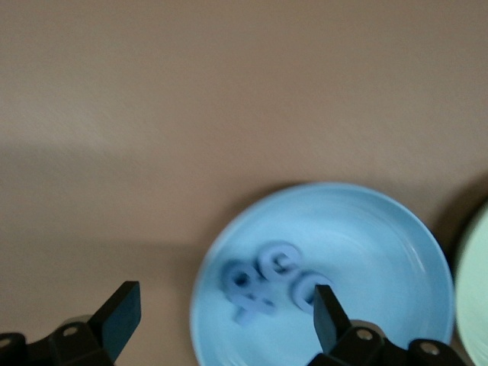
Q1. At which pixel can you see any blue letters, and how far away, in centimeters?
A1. (264, 269), 23 cm

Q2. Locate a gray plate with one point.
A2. I can't see the gray plate here.

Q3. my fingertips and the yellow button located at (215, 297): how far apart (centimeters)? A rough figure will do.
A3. I can't find the yellow button in this picture.

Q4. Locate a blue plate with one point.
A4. (396, 252)

